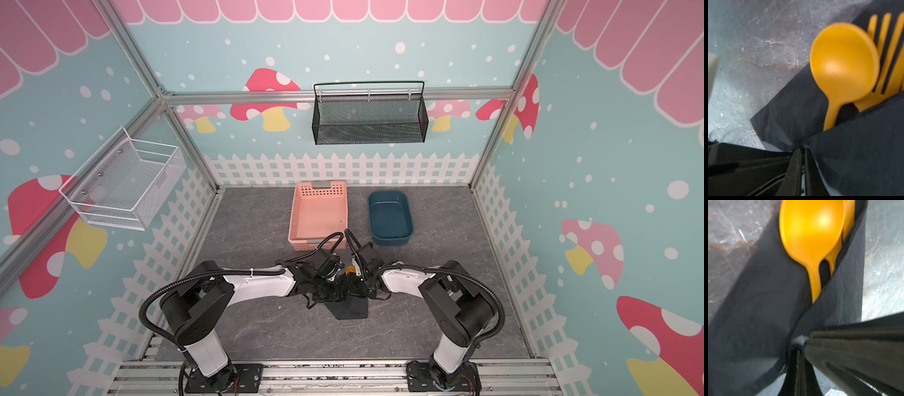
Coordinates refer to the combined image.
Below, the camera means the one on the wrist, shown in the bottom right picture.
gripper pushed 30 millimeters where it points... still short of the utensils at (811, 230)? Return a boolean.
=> False
